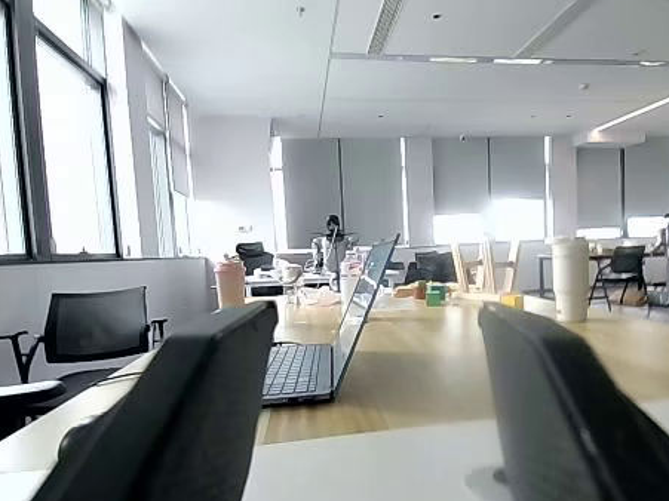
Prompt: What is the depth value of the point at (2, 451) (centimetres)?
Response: 43.3 centimetres from the camera.

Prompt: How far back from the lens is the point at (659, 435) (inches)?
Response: About 2.3 inches from the camera.

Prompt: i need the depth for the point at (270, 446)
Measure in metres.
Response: About 0.382 metres from the camera.

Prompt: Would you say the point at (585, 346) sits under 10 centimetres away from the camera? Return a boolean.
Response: True

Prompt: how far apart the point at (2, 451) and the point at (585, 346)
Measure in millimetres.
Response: That's roughly 534 millimetres.

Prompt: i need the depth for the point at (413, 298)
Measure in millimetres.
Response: Approximately 1257 millimetres.

